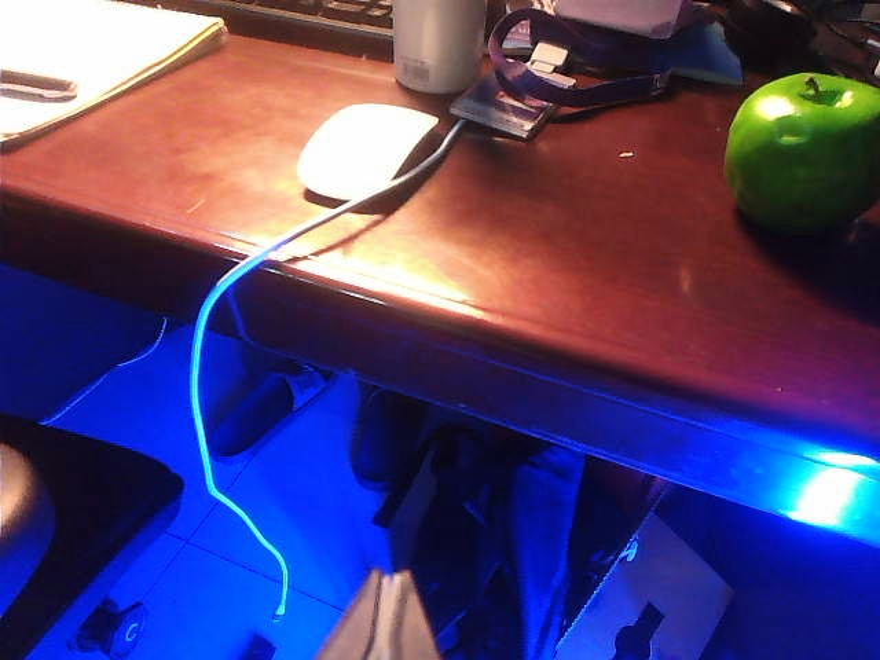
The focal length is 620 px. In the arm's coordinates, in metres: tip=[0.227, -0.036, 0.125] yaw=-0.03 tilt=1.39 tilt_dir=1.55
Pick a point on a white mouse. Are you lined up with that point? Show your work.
White mouse: pixel (363, 149)
Going straight down, the gripper lands: below the image
Error right in the image ≈ -0.047 m
Error up in the image ≈ 0.302 m
Image right, in the arm's axes = (cos(yaw), sin(yaw)) = (cos(-0.03), sin(-0.03)) = (1.000, -0.030)
Image up, in the arm's axes = (-sin(yaw), cos(yaw)) = (0.030, 1.000)
Move = error right × image right + error up × image up = -0.047 × (1.000, -0.030) + 0.302 × (0.030, 1.000) = (-0.038, 0.303) m
Goal = tip + move = (0.227, -0.036) + (-0.038, 0.303) = (0.189, 0.267) m
Distance to move = √((-0.038)² + 0.303²) = 0.305 m
Lined up (within 0.02 m)? 0.305 ≥ 0.02, so no
